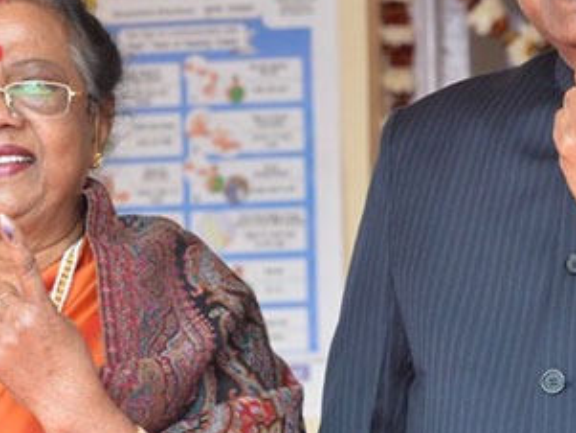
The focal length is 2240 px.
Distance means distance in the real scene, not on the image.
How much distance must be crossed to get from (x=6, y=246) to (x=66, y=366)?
39cm

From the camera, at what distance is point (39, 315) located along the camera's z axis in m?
2.81

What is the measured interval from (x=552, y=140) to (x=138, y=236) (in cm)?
63

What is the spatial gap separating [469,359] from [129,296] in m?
0.51

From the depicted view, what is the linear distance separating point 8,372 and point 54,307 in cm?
10

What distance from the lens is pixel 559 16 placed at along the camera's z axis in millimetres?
2818

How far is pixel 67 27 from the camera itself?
125 inches

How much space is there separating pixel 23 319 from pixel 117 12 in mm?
3118

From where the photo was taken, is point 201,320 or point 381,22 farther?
point 381,22

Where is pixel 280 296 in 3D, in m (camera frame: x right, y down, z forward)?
(-0.02, 0.20, 5.76)

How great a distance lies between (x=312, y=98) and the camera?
18.7 feet

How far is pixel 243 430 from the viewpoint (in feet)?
9.91

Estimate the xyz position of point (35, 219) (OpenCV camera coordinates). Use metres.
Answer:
(-0.35, 0.00, 3.11)

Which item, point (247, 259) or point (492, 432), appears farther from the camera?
point (247, 259)

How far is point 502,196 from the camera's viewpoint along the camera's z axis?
9.77 feet

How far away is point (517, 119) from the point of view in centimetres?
304

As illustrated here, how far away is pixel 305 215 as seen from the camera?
5739mm

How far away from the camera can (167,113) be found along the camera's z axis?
19.1 feet

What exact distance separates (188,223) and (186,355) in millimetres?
2807

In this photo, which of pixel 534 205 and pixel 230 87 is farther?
pixel 230 87

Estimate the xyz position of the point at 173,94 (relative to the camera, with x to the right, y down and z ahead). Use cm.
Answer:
(-30, -32, 581)
